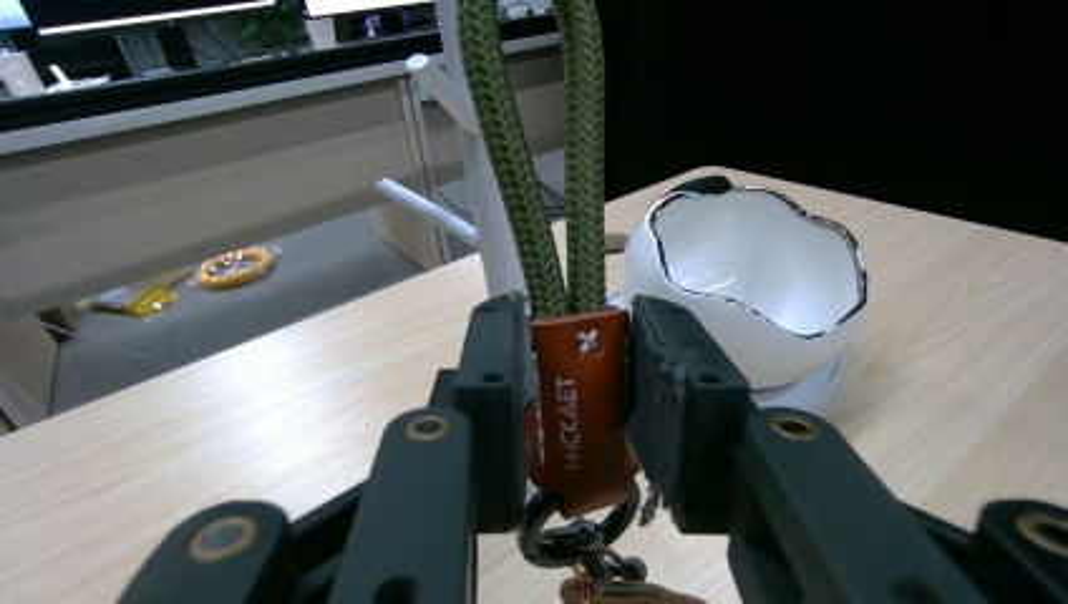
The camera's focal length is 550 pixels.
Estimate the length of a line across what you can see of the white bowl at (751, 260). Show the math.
Actual size ~ 12.7 cm
Edges: (650, 210), (850, 341)
Apparent size = sqrt((850 - 650)**2 + (341 - 210)**2) = 239 px
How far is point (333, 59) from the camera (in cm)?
111.9
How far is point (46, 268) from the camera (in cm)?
130.2
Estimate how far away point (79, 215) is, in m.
1.287
